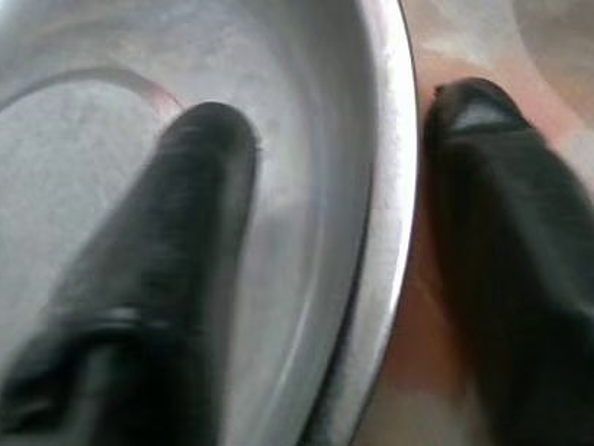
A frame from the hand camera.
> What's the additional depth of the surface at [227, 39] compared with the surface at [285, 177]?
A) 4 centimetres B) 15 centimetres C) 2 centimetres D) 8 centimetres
C
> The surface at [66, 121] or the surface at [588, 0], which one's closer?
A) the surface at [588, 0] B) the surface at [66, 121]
A
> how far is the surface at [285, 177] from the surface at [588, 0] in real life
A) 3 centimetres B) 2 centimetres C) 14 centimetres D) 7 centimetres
D
